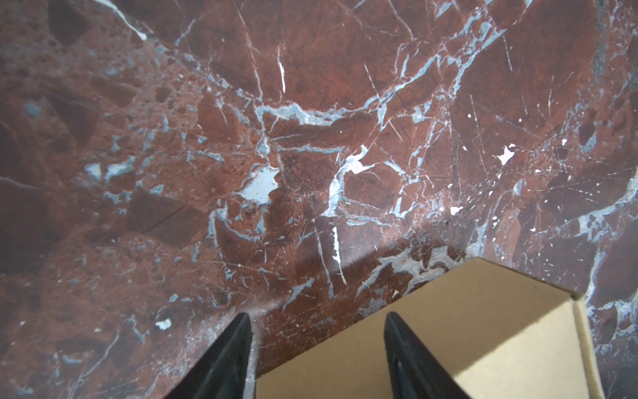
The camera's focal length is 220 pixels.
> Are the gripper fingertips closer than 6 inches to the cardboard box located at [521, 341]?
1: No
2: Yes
2
